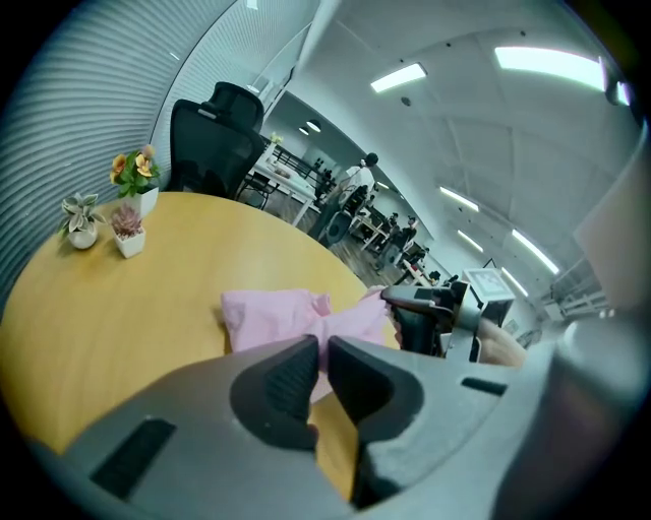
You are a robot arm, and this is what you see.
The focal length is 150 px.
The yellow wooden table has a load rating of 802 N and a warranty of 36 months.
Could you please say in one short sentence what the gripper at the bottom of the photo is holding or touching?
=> The gripper's dark jaws are gripping a piece of pink cloth.
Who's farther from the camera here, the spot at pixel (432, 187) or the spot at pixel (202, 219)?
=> The spot at pixel (432, 187)
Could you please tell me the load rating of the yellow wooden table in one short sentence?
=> The table's load rating is 802 N.
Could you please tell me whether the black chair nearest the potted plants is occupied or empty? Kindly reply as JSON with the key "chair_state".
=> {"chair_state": "empty"}
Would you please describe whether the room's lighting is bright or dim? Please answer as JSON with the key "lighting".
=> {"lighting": "bright"}
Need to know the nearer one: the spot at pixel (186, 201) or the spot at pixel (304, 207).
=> The spot at pixel (186, 201)
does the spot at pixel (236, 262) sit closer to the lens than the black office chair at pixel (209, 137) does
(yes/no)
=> Yes
